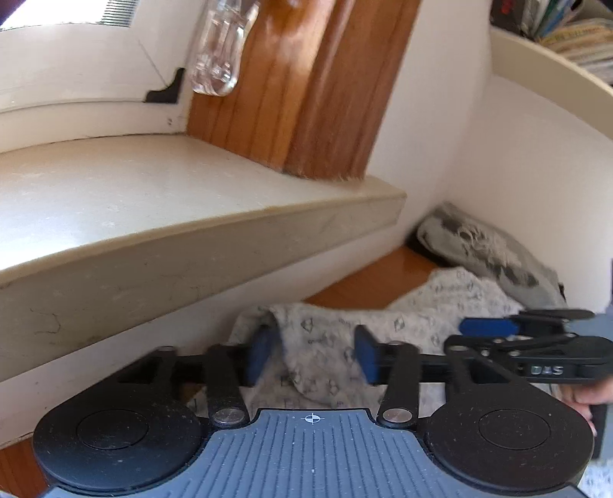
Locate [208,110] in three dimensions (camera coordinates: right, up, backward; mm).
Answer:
(-68, 95, -158)

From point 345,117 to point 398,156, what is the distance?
17.3 centimetres

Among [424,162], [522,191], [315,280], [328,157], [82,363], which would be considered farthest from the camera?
[522,191]

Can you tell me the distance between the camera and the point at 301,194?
122 millimetres

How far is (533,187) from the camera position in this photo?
52.6cm

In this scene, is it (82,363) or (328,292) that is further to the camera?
(328,292)

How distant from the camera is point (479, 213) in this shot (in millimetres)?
629

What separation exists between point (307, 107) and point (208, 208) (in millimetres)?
81

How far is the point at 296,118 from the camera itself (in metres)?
0.13

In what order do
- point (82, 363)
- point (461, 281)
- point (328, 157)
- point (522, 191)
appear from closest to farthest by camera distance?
point (82, 363)
point (328, 157)
point (461, 281)
point (522, 191)

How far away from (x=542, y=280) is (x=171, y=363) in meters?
0.55

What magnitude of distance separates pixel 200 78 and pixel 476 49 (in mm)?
483

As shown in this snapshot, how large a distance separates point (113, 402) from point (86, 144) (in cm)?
14.0

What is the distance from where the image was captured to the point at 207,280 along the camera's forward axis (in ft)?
0.29

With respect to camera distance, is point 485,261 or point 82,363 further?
point 485,261

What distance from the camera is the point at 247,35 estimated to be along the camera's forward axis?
0.13 meters

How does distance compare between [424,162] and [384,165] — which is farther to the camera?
[424,162]

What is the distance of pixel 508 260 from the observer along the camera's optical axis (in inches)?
16.28

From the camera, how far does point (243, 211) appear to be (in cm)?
9.0

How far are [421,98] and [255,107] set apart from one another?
9.24 inches

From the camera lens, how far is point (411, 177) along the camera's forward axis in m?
0.36

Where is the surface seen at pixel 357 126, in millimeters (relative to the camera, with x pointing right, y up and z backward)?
(28, 82, -163)

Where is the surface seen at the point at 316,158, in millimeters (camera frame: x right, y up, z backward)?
(2, 54, -148)
